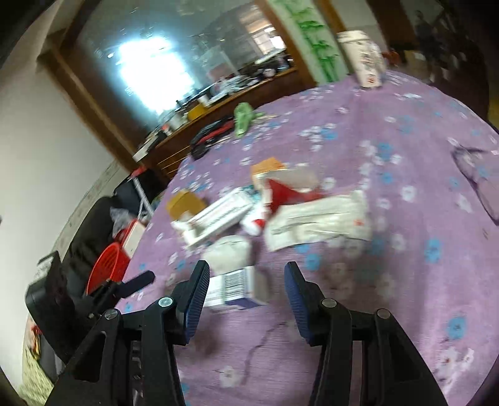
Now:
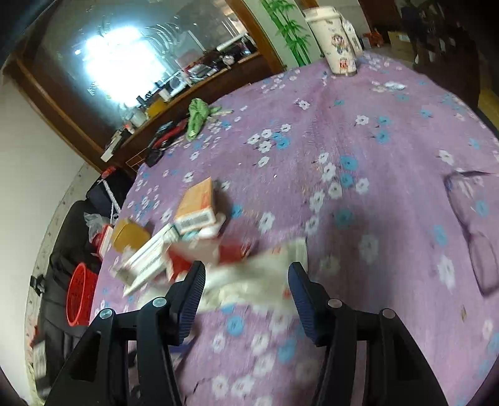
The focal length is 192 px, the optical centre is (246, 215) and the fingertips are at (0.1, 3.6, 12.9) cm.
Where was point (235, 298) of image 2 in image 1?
[316, 232]
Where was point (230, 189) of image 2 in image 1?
[291, 166]
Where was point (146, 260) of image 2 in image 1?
[216, 214]
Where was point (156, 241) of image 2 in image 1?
[225, 200]
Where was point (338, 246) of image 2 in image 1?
[386, 194]
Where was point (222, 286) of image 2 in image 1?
[302, 224]
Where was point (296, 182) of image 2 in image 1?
[347, 158]
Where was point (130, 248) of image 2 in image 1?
[188, 214]
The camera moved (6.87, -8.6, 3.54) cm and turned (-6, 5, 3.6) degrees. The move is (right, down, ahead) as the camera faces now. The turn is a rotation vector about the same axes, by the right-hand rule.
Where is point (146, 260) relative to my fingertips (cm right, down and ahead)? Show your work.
In image 1: (216, 214)
Lens distortion: too large to triangulate
Depth by eye ~ 23.0 cm
Right of the camera ~ -13.5 cm
Down from the camera ~ 6.1 cm
Offset = (right, down, depth) - fingertips = (-13.5, 6.1, 23.0) - (0.1, 3.6, 12.9) = (-13.6, 2.5, 10.1) cm
Between the fingers? no
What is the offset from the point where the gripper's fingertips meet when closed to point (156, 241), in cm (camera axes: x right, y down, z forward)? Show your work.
In image 1: (225, 200)
Lens distortion: small
Corrected for the turn = (225, 200) rotated by (6, -5, -3.6) degrees = (206, 181)
Disparity in y = 181 - 241 = -60 px
Pixels from centre = 181 - 215 = -34 px
Depth = (focal length * move down - pixels from centre * move ahead) / disparity = (192 * (-8.6) - (-34) * 3.54) / (-60) = (-1651.2 - (-120.36)) / (-60) = -1530.84 / (-60) = 25.5 cm
Right of the camera ~ -13.1 cm
Down from the camera ~ 3.7 cm
Offset = (right, down, depth) - fingertips = (-13.1, 3.7, 25.5) - (0.1, 3.6, 12.9) = (-13.2, 0.1, 12.6) cm
Between the fingers? no
